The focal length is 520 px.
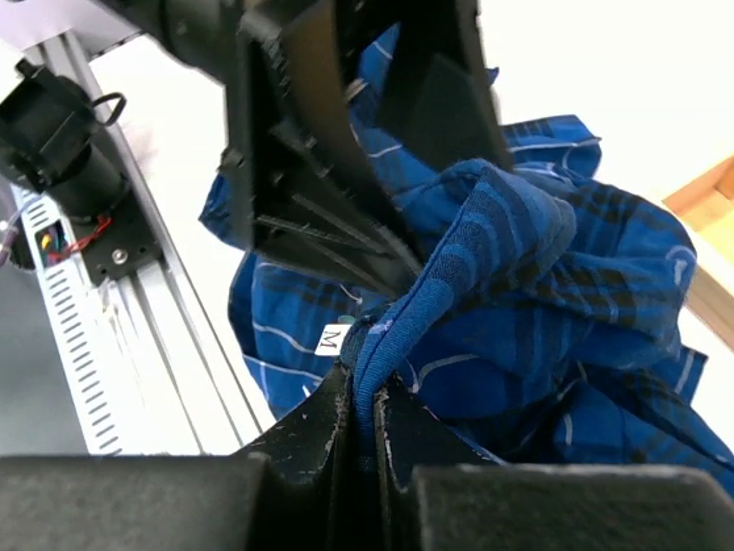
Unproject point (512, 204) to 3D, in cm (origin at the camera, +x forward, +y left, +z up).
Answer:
(13.4, -3.8, 1.8)

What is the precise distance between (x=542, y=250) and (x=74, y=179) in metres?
0.451

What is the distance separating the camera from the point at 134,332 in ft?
1.497

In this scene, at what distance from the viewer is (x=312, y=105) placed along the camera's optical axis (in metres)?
0.134

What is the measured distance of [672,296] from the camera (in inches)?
7.31

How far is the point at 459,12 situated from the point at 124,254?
0.407 metres

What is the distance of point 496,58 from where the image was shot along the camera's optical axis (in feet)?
1.783

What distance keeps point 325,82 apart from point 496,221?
0.187ft

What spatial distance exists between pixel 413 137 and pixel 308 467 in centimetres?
18.2

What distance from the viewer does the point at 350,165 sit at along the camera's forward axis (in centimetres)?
15.2

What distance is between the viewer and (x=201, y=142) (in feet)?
1.817

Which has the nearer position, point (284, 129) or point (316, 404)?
point (316, 404)

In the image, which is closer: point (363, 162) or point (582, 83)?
point (363, 162)

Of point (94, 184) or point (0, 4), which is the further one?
point (0, 4)

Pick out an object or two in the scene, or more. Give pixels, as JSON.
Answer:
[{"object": "dark blue shirt", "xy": [547, 284]}]

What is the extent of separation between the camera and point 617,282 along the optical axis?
17.9 centimetres

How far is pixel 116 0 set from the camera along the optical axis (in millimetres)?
180

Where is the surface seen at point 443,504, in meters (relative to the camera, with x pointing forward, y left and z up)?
(0.033, -0.005, -0.015)
